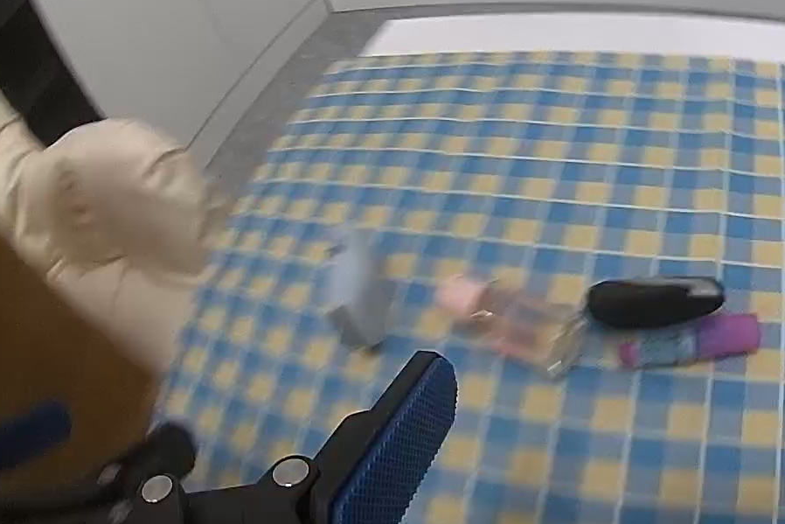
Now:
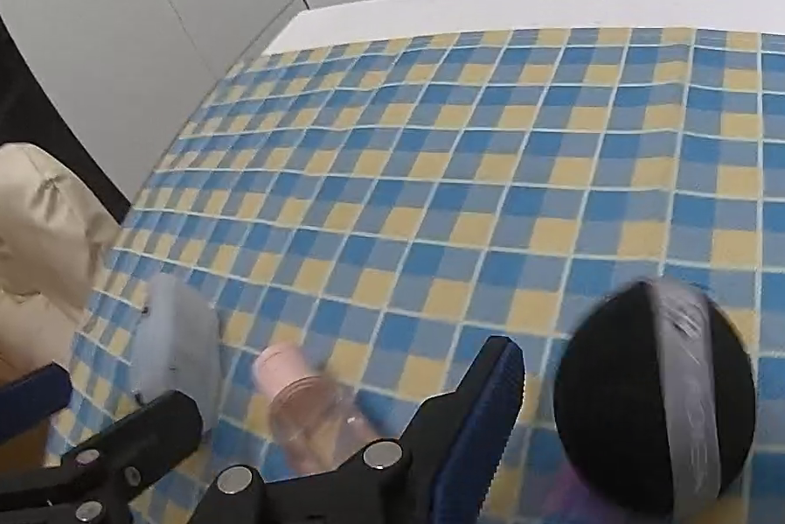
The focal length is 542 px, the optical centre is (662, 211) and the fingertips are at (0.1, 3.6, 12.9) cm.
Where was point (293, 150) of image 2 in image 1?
[427, 135]
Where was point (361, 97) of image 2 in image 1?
[479, 96]
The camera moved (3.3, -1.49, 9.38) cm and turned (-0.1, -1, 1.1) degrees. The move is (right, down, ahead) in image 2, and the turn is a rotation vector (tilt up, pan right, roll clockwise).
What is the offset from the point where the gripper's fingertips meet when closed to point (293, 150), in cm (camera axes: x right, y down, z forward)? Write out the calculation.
Match in image 1: (427, 135)
Lens distortion: too large to triangulate
Depth by eye ≈ 20.1 cm
Right of the camera ≈ -16.6 cm
Down from the camera ≈ -2.7 cm
Offset = (right, down, depth) - fingertips = (-16.6, -2.7, 20.1) - (0.1, 3.6, 12.9) = (-16.7, -6.3, 7.2) cm
Between the fingers? no
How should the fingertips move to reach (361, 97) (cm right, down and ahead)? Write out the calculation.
Match in image 1: (479, 96)
Lens distortion: too large to triangulate
Depth by eye ≈ 21.9 cm
Right of the camera ≈ -13.9 cm
Down from the camera ≈ -5.3 cm
Offset = (right, down, depth) - fingertips = (-13.9, -5.3, 21.9) - (0.1, 3.6, 12.9) = (-14.0, -8.9, 9.0) cm
Between the fingers? no
